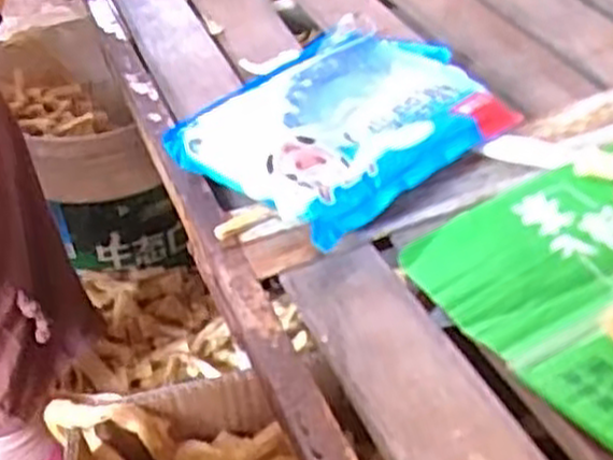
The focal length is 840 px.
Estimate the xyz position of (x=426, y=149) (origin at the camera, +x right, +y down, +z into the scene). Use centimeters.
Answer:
(7.2, -4.9, 50.9)

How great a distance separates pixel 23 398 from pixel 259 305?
313mm

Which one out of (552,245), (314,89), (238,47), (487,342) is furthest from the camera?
(238,47)

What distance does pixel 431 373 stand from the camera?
416 mm

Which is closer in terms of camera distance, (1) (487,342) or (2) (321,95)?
(1) (487,342)

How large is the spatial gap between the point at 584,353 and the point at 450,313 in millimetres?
66

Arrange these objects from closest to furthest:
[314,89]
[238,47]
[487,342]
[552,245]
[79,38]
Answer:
[487,342], [552,245], [314,89], [238,47], [79,38]

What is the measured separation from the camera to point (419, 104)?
0.56 meters

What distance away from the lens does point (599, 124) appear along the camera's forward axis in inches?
22.31

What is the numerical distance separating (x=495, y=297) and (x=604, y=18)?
1.113ft

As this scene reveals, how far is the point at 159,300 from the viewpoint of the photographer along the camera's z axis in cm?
83.9

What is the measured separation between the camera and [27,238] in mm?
582

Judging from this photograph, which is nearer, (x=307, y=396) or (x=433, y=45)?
(x=307, y=396)

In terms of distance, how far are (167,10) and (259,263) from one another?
12.93 inches

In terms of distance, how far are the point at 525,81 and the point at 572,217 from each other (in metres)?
0.17

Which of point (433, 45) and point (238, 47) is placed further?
point (238, 47)

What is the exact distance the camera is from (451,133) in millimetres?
520

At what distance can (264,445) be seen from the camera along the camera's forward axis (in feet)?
1.75

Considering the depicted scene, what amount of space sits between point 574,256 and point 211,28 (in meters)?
0.39

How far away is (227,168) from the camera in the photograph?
1.745 feet

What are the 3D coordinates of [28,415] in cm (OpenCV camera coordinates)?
(-23.2, 15.4, 70.6)

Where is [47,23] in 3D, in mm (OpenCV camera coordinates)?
(-295, -236, 939)

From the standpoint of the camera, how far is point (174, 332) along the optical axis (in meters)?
0.83
